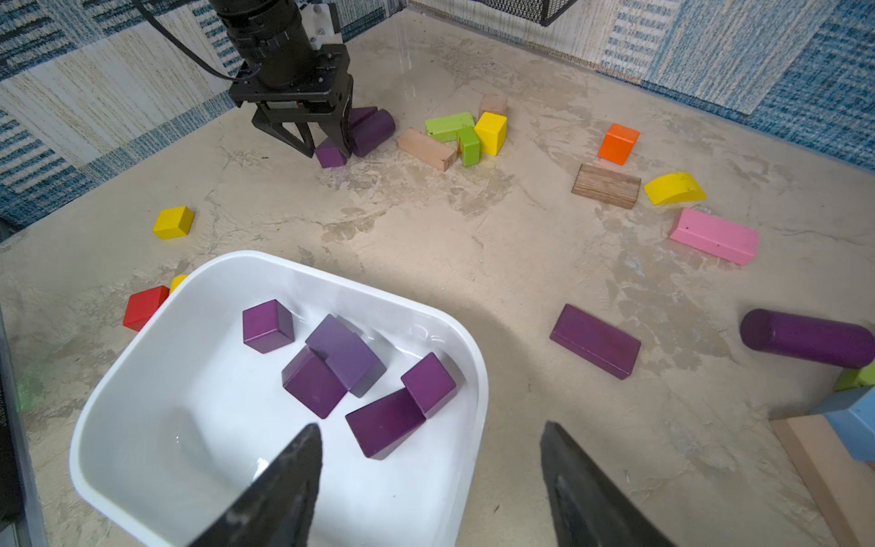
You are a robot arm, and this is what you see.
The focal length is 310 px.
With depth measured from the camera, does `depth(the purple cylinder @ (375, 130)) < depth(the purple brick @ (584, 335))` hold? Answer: No.
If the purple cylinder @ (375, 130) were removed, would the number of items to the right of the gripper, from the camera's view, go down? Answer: No.
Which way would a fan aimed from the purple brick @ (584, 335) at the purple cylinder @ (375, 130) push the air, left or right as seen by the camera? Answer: Left.
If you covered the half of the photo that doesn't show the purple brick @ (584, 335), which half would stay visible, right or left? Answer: Right.
